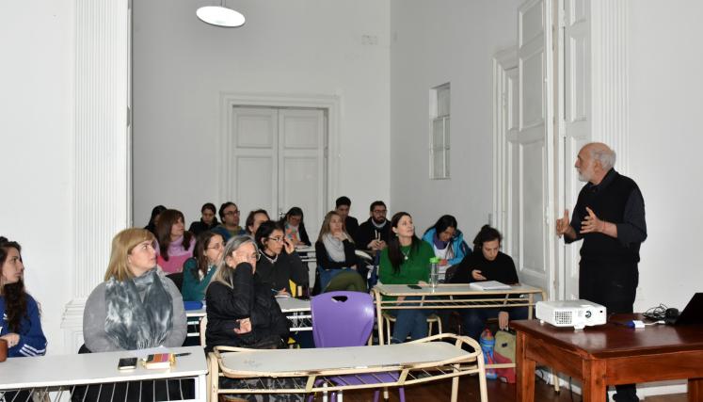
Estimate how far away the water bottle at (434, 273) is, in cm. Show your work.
Edge pixels: (434, 256), (434, 287)
Real span ≈ 23.1 cm
Span in pixels = 287 − 256 = 31 px
Focal length ≈ 650 px
Distance = focal length × real span / span in pixels = 650 × 23.1 / 31 = 484.4 cm
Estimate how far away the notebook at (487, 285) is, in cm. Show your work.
Edge pixels: (470, 287), (509, 285)
Real span ≈ 28.7 cm
Span in pixels = √((509 − 470)² + (287 − 285)²) = 39 px
Distance = focal length × real span / span in pixels = 650 × 28.7 / 39 = 478.3 cm
